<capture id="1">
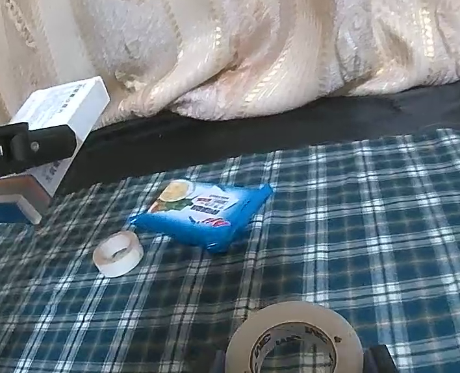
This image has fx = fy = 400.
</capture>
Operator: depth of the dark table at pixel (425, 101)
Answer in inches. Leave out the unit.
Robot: 14.8
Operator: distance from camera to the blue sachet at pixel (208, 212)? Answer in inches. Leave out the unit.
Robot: 10.6
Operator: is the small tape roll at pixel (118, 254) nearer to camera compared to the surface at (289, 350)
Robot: no
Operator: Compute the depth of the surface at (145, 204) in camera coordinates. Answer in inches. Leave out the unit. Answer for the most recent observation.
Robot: 13.7
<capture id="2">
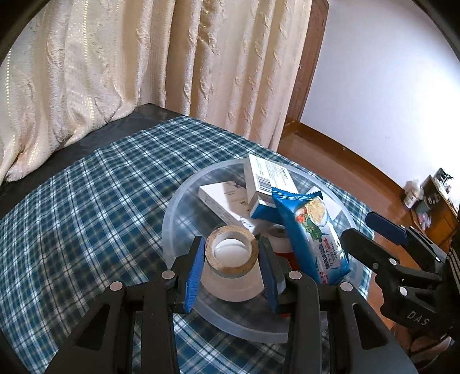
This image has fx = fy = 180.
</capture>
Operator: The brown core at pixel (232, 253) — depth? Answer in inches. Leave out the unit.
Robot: 4.7
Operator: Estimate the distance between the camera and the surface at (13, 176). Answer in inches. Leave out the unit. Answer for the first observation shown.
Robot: 7.6
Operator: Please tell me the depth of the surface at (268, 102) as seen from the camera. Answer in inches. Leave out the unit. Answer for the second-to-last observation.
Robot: 16.8
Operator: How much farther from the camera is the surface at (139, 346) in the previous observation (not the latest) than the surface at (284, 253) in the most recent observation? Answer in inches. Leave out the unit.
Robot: 2.0
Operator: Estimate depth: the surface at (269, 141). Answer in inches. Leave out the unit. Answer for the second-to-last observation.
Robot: 15.1
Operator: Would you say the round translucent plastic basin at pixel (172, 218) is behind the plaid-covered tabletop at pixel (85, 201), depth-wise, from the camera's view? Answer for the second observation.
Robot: no
